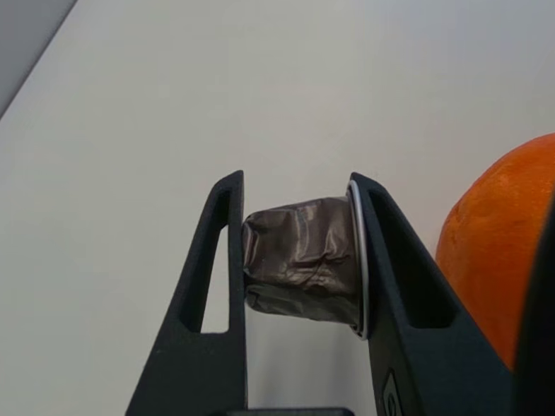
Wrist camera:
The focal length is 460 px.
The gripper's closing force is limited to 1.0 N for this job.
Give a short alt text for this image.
Gripper holding a shiny brown capsule
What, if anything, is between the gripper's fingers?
The gripper is holding a small, shiny brown capsule-like object with a rim on one side.
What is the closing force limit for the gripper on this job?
The closing force limit is 1.0 N.
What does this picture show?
A black two-fingered gripper holds a small, crinkled dark brown metallic object above a pale surface, with a rounded orange object partly visible at the right.
Work out how far the coffee capsule seen at (302, 260) is from the camera's viewpoint.
about 137 millimetres
